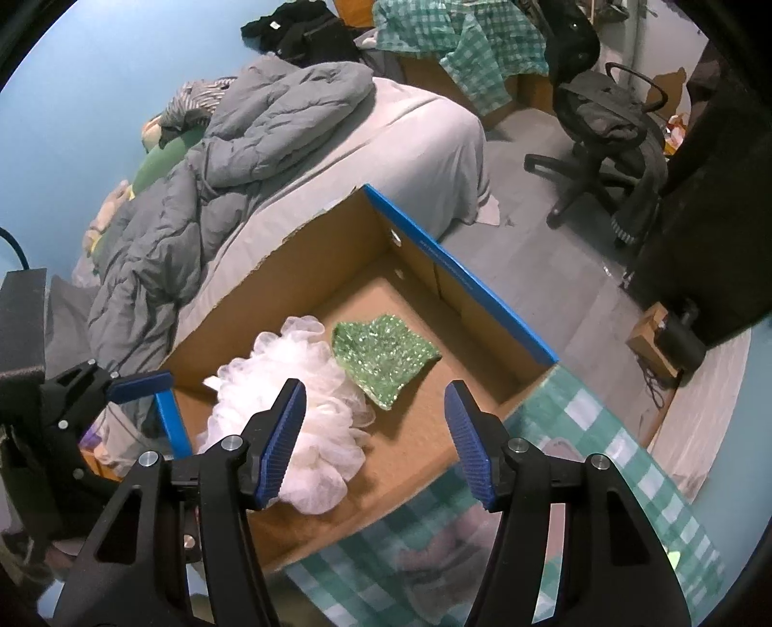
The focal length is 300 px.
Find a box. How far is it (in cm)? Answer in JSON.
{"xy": [270, 270], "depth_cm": 26.6}
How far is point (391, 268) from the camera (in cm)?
34.2
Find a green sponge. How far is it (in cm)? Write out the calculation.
Position in the image: (383, 354)
Edge pixels: (351, 322), (411, 380)
Size in pixels = sqrt((411 - 351)^2 + (380 - 322)^2) = 83 px
Actual size: about 7.3 cm
Distance from the camera = focal length * actual size / size in pixels = 300 * 7.3 / 83 = 26.4 cm
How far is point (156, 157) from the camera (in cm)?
100.3
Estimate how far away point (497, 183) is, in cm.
116.8
